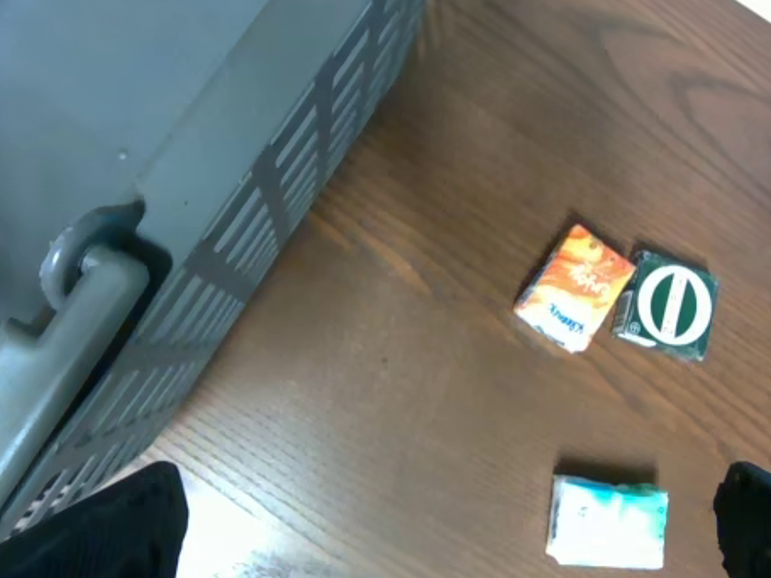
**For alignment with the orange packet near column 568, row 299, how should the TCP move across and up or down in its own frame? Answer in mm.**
The in-plane displacement from the gripper axis to the orange packet near column 568, row 299 amounts to 82 millimeters right and 89 millimeters down.

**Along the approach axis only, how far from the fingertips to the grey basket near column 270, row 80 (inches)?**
The axial distance from the jaws to the grey basket near column 270, row 80 is 4.8 inches.

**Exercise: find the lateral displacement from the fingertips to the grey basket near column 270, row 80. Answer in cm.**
To be in line with the grey basket near column 270, row 80, the fingertips should slide 5.7 centimeters left.

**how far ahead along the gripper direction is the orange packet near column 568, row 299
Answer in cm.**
The remaining forward travel before the fingers are even with the orange packet near column 568, row 299 is 26.2 centimeters.

